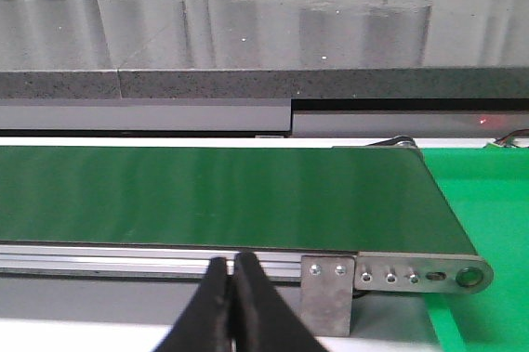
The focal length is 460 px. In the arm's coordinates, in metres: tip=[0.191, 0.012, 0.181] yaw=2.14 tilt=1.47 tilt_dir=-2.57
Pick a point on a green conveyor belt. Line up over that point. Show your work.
Green conveyor belt: at (166, 193)
Going straight down, the gripper lands: below the picture
Gap right in the picture ≈ -0.055 m
Gap up in the picture ≈ 0.223 m
Picture right, in the arm's axes = (cos(yaw), sin(yaw)) = (cos(2.14), sin(2.14)) = (-0.539, 0.842)
Picture up, in the arm's axes = (-sin(yaw), cos(yaw)) = (-0.842, -0.539)
Move = gap right × picture right + gap up × picture up = -0.055 × (-0.539, 0.842) + 0.223 × (-0.842, -0.539) = (-0.158, -0.167) m
Target = tip + move = (0.191, 0.012) + (-0.158, -0.167) = (0.033, -0.155) m
Length of the move = √((-0.158)² + (-0.167)²) = 0.230 m
Lined up to begin with (within 0.02 m)? 0.230 ≥ 0.02, so no
